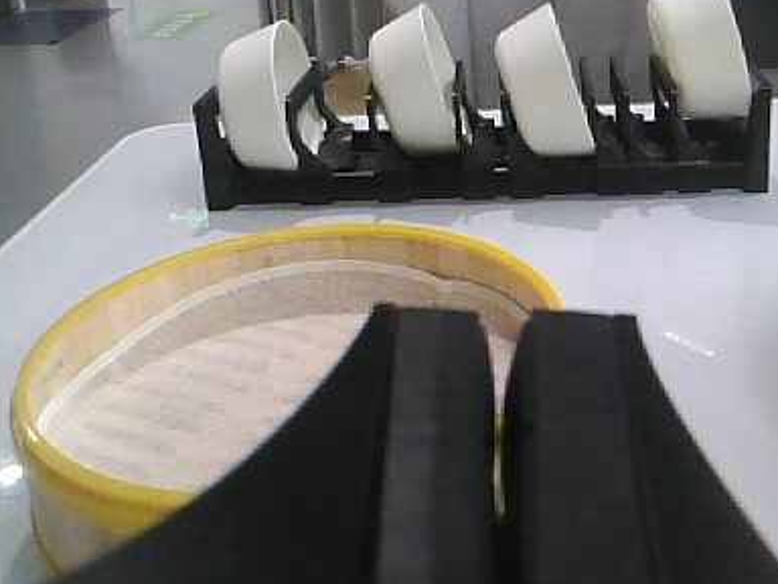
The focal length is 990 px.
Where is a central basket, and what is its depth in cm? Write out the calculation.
Pixel: (173, 370)
Edge pixels: (22, 455), (496, 249)
Span in pixels = sqrt((496 - 22)^2 + (455 - 249)^2) = 517 px
Physical span: about 21.9 cm
Depth = focal length * physical span / span in pixels = 990 * 21.9 / 517 = 41.9 cm
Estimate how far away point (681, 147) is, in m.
0.717
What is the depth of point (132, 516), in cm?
32.0
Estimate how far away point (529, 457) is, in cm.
8.8
